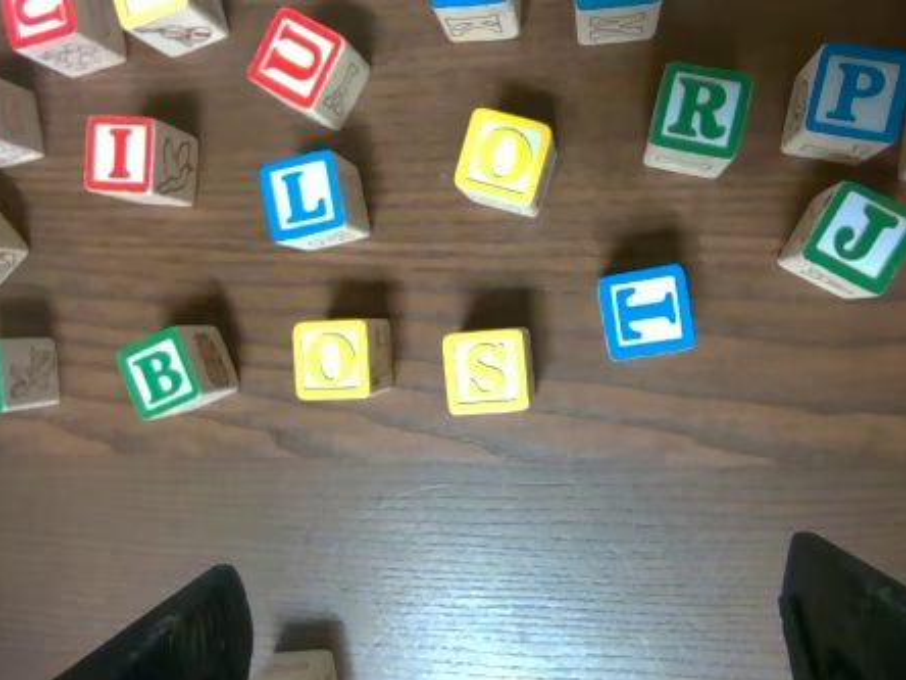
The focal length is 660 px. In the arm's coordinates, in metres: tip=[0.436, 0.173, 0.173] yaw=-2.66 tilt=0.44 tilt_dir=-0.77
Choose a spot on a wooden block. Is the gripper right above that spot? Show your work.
Wooden block: at (853, 237)
Where the gripper would land: (560, 446)
Offset right in the image ~ 0.100 m
Offset up in the image ~ 0.077 m
Image right, in the arm's axes = (cos(yaw), sin(yaw)) = (cos(-2.66), sin(-2.66)) = (-0.886, -0.463)
Image up, in the arm's axes = (-sin(yaw), cos(yaw)) = (0.463, -0.886)
Move = offset right * image right + offset up * image up = 0.100 * (-0.886, -0.463) + 0.077 * (0.463, -0.886) = (-0.053, -0.115) m
New position = tip + move = (0.436, 0.173) + (-0.053, -0.115) = (0.383, 0.058) m
Length of the move = sqrt((-0.053)**2 + (-0.115)**2) = 0.127 m
Lined up (within 0.02 m)? 0.127 >= 0.02, so no
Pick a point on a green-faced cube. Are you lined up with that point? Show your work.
Green-faced cube: at (702, 99)
Where the gripper would land: (560, 446)
Offset right in the image ~ 0.050 m
Offset up in the image ~ 0.126 m
Image right, in the arm's axes = (cos(yaw), sin(yaw)) = (cos(-2.66), sin(-2.66)) = (-0.886, -0.463)
Image up, in the arm's axes = (-sin(yaw), cos(yaw)) = (0.463, -0.886)
Move = offset right * image right + offset up * image up = 0.050 * (-0.886, -0.463) + 0.126 * (0.463, -0.886) = (0.014, -0.135) m
New position = tip + move = (0.436, 0.173) + (0.014, -0.135) = (0.450, 0.038) m
Length of the move = sqrt(0.014**2 + (-0.135)**2) = 0.136 m
Lined up (within 0.02 m)? 0.136 >= 0.02, so no
